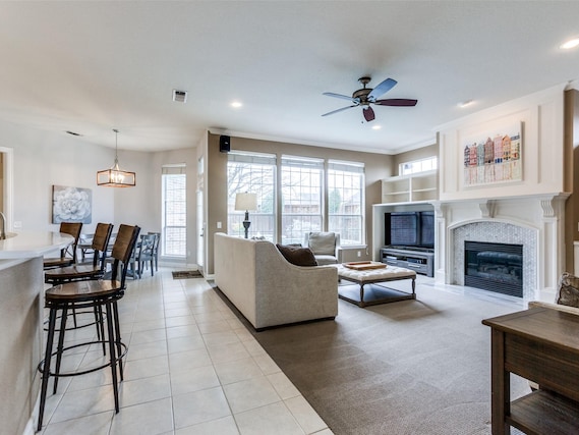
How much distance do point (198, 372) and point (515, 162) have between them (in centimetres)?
503

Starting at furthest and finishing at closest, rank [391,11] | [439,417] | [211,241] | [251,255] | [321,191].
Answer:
[321,191] > [211,241] > [251,255] > [391,11] > [439,417]

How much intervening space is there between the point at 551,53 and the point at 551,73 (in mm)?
601

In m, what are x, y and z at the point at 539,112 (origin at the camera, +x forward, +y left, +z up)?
(4.12, -3.49, 1.46)

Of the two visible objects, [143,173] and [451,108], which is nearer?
[451,108]

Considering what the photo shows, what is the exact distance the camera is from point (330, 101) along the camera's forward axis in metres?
4.23

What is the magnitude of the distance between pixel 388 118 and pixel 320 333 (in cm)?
379

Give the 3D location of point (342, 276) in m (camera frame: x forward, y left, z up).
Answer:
(4.21, -0.76, -0.85)

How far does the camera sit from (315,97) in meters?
4.09

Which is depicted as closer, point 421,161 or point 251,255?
point 251,255

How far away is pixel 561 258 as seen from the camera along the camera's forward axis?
391cm

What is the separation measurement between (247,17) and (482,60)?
2.57 m

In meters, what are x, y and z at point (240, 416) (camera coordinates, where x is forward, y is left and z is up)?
(1.76, 0.30, -1.21)

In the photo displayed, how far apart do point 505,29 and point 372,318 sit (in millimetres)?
3177

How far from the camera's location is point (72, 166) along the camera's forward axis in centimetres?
614

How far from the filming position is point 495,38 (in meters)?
2.79

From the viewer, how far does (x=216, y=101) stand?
4193mm

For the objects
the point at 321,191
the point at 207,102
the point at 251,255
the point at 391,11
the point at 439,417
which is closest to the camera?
the point at 439,417

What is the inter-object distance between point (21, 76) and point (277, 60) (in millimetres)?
3033

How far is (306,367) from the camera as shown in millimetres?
2350

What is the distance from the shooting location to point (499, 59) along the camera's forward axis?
126 inches

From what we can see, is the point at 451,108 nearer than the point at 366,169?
Yes

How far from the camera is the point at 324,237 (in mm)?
6044
